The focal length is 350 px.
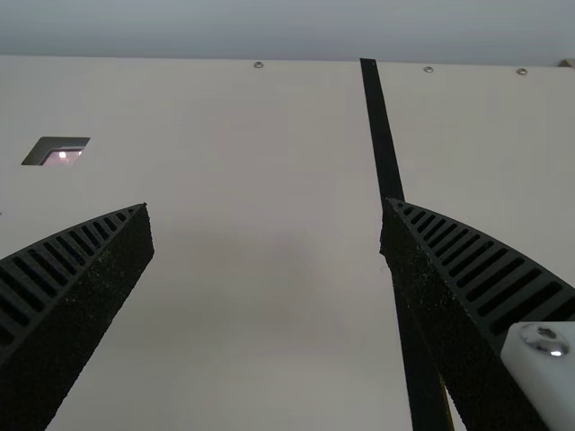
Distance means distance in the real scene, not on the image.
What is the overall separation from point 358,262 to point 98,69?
1.633 feet

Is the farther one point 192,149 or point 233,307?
point 192,149

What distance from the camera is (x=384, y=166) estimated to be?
0.387 metres

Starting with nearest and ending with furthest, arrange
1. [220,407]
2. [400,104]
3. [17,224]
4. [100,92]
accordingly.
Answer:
[220,407]
[17,224]
[400,104]
[100,92]

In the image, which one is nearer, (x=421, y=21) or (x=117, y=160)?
(x=117, y=160)

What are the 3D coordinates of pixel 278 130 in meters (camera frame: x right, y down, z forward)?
(-0.011, -0.104, 0.433)

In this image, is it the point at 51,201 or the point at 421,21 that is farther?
the point at 421,21

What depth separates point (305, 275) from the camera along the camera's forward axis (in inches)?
12.08

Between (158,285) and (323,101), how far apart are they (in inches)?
12.31

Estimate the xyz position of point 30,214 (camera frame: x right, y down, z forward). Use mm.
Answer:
(-264, -1, 358)

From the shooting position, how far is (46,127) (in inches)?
17.67

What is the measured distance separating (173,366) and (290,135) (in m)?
0.281

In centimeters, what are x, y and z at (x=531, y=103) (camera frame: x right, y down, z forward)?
(31.8, -14.6, 45.7)

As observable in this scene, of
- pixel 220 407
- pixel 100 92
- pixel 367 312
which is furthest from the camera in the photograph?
pixel 100 92

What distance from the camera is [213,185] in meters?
0.378

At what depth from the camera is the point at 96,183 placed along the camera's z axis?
1.259 feet

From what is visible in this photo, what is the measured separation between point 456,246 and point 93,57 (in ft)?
2.127

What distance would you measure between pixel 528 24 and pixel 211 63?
490 millimetres

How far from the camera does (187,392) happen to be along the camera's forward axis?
24.8 centimetres

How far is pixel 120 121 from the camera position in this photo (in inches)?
17.86

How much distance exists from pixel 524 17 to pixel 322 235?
1.623 ft

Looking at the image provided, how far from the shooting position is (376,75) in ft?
1.640

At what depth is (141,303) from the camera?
0.293 m
